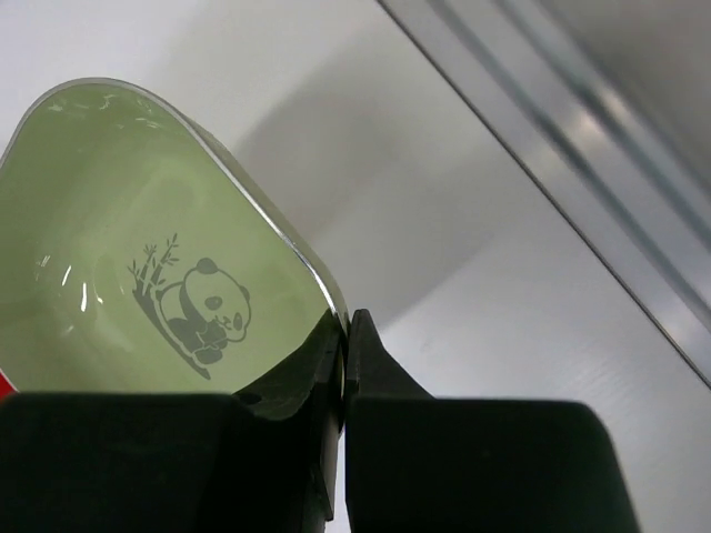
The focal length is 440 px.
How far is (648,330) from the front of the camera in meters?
0.249

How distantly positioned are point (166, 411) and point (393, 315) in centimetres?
23.6

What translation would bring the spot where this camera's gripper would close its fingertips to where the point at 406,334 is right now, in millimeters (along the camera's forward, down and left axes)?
(117, 24, -31)

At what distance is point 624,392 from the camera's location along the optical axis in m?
0.253

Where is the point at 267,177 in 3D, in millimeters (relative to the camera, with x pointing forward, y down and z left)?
(268, -53, 60)

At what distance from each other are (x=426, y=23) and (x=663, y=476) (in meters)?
0.302

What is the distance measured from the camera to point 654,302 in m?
0.250

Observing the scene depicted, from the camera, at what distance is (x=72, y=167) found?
0.169 m

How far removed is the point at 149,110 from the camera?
156 mm

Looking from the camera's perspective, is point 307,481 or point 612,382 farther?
point 612,382

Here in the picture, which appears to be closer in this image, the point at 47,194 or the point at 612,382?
the point at 47,194

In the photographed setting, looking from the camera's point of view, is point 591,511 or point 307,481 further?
point 307,481

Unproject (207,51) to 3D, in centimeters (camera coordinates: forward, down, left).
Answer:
(26.8, -13.1, 9.8)

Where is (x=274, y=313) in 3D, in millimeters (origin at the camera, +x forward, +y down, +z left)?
(171, 20, 35)

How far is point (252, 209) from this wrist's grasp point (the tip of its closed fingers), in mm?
56

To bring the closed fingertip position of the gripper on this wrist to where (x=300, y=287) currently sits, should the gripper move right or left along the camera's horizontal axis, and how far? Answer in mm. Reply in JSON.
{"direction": "left", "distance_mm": 19}

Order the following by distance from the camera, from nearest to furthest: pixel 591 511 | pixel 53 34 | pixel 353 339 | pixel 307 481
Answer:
pixel 591 511 → pixel 307 481 → pixel 353 339 → pixel 53 34

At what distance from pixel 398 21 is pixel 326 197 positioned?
0.112 meters

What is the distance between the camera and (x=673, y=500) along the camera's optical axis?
0.254 meters

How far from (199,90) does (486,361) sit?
0.243m

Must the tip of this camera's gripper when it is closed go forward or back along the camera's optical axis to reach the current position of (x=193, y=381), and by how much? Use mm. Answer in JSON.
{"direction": "forward", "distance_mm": 37}

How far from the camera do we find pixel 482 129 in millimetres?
252

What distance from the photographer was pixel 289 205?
0.268m

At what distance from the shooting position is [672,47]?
0.744ft

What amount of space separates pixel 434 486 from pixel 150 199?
0.178 metres

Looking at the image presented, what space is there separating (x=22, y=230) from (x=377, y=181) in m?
0.173

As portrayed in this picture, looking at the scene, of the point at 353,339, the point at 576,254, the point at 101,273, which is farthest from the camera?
the point at 576,254
